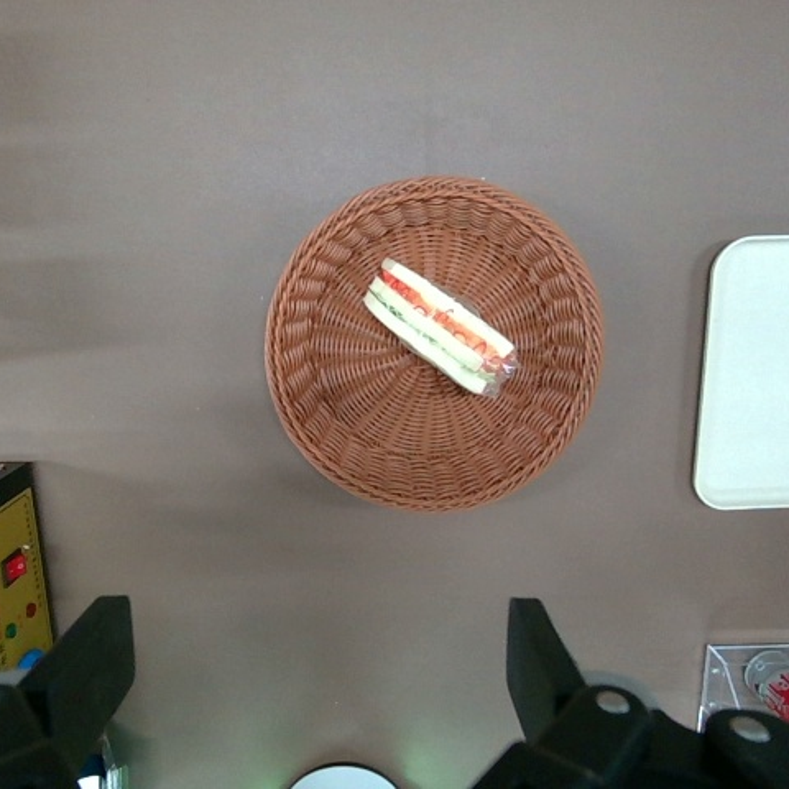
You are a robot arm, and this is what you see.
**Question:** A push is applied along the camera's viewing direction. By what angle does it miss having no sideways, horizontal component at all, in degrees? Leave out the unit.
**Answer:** 12

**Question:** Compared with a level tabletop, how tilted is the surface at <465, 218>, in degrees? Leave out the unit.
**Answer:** 58

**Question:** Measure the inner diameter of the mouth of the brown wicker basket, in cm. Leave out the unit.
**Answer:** 27.4

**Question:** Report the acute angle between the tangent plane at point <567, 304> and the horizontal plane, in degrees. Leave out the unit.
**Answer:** 60

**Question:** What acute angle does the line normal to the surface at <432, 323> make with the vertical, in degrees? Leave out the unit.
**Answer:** 46

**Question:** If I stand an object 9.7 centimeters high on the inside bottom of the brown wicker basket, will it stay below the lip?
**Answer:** no

